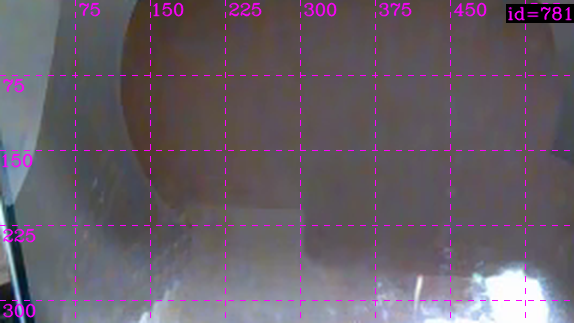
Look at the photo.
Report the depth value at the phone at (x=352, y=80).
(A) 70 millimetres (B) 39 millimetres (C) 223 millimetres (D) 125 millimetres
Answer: A
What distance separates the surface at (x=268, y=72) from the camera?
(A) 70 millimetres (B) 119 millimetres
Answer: A
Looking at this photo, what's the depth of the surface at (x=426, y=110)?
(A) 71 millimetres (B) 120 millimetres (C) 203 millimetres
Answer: A
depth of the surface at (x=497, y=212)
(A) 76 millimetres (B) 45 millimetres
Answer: A
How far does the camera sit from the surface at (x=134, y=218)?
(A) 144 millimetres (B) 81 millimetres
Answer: B
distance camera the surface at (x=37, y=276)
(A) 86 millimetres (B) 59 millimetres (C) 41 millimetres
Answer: A
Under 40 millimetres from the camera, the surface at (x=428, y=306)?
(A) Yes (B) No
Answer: B
